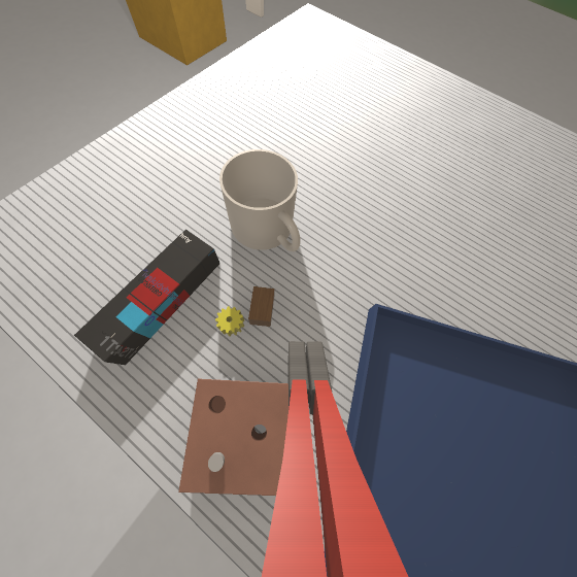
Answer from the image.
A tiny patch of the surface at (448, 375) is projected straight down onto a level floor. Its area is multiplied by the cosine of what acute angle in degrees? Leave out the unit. 0
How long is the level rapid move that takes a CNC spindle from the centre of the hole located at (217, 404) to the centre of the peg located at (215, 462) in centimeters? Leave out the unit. 5
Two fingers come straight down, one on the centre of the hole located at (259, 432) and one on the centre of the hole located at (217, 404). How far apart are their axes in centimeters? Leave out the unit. 5
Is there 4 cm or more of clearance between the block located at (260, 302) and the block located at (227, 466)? yes
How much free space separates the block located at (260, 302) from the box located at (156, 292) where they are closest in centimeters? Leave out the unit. 6
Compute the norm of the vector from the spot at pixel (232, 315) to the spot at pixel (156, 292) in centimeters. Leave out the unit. 9
